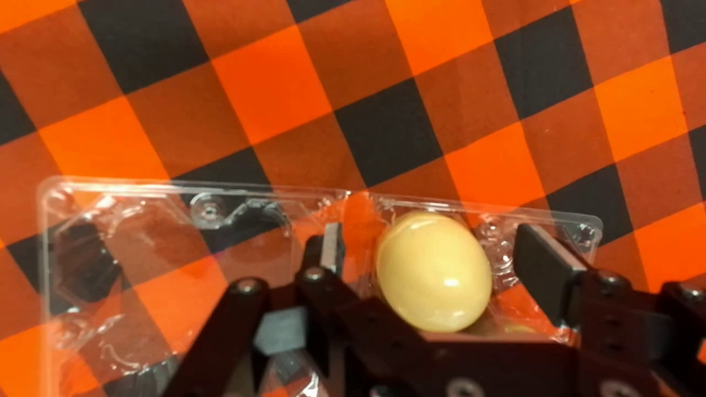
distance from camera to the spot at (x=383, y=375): 0.082 metres
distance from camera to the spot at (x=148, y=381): 0.201 metres
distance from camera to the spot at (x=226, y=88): 0.181 metres
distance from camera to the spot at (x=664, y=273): 0.221 metres
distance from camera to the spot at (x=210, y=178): 0.187 metres
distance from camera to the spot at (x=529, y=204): 0.205 metres
